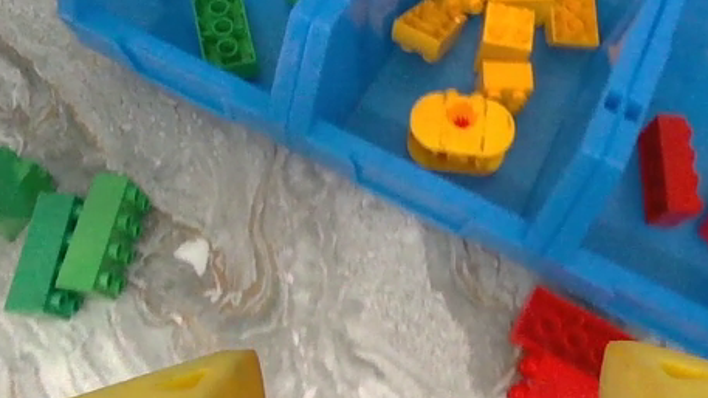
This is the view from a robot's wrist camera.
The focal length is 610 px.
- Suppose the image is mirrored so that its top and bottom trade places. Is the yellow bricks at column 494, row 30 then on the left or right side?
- Right.
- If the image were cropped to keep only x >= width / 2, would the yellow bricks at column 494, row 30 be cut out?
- No.
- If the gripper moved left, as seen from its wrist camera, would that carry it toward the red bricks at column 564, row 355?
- No.
